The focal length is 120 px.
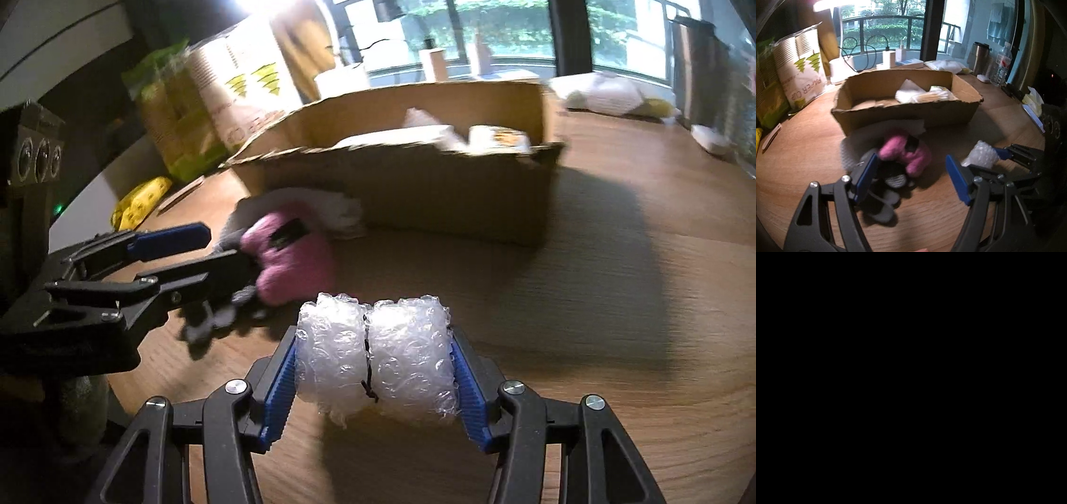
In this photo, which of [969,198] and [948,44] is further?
[948,44]

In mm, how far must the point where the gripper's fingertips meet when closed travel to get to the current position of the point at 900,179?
40

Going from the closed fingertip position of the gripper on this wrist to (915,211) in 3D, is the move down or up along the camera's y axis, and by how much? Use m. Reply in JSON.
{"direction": "down", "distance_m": 0.077}

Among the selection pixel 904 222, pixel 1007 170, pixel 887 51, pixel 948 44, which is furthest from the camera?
pixel 948 44

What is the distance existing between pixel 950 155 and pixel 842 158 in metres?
0.143

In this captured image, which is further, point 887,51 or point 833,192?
point 887,51

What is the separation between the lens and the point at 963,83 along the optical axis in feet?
0.818

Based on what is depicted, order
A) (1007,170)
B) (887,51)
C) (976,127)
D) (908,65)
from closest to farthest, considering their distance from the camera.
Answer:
1. (1007,170)
2. (976,127)
3. (887,51)
4. (908,65)

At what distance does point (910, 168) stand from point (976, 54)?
0.556m

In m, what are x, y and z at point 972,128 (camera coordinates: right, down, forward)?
(0.136, 0.006, 0.236)

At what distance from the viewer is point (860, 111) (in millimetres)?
147

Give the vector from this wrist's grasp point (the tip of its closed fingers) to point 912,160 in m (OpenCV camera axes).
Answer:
(0.003, 0.011, 0.019)

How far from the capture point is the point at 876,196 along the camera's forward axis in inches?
4.66

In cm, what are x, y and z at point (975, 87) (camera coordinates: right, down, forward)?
(24.2, -13.9, 38.1)

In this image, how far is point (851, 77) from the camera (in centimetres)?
22.5

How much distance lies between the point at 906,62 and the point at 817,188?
0.479 m

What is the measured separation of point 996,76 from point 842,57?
650mm

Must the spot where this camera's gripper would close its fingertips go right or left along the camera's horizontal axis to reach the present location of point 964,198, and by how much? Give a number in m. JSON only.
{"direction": "right", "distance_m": 0.038}

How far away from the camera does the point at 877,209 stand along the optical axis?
0.115 meters

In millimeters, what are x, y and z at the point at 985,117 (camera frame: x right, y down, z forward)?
(196, -21, 267)

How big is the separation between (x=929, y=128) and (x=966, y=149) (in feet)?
0.269

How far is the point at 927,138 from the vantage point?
0.685 feet

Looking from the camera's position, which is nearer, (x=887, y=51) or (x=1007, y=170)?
(x=1007, y=170)

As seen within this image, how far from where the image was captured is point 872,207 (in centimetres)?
11.2

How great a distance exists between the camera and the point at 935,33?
0.456 metres

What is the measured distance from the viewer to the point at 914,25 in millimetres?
1425

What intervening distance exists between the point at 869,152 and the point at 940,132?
0.137m
